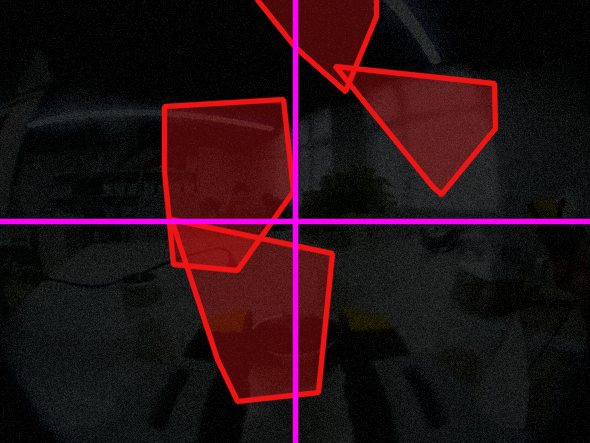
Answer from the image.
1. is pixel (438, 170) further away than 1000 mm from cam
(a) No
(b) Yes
b
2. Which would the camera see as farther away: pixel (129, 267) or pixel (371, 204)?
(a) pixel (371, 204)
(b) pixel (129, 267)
a
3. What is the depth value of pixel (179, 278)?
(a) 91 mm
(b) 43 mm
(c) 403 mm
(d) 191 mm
c
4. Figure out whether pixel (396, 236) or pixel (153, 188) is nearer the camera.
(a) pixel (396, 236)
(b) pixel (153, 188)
a
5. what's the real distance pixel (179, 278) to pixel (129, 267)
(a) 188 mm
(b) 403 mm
a
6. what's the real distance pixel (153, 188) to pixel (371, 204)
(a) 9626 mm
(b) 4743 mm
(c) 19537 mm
b
